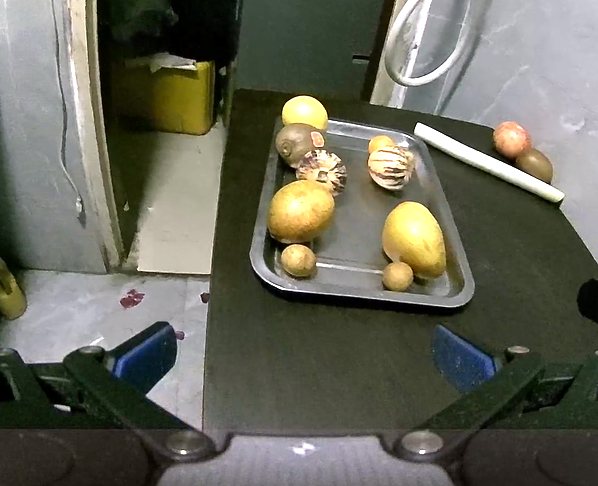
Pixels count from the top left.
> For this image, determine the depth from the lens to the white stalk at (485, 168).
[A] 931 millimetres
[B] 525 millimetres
B
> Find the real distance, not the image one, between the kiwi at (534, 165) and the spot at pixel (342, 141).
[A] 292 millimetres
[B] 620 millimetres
A
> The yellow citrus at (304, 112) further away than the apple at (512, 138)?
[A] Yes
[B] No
B
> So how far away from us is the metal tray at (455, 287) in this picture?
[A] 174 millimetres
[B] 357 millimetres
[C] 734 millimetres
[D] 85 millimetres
B
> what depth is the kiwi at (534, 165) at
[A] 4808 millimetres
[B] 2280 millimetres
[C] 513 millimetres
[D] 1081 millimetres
C
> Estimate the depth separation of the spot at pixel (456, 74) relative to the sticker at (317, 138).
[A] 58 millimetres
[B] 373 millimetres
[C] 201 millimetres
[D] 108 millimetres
B
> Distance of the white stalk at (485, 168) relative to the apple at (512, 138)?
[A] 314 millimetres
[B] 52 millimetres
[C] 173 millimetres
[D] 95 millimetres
D
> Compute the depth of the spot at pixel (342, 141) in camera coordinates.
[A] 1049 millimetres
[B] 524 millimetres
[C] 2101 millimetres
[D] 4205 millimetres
B
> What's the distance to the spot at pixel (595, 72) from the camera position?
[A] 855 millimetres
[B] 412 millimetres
B
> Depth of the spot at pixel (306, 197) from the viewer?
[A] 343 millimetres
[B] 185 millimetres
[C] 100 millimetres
A
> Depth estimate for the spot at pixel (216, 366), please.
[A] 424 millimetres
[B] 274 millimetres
B
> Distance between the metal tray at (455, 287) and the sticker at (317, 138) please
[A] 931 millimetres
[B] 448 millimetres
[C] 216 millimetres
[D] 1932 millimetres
C
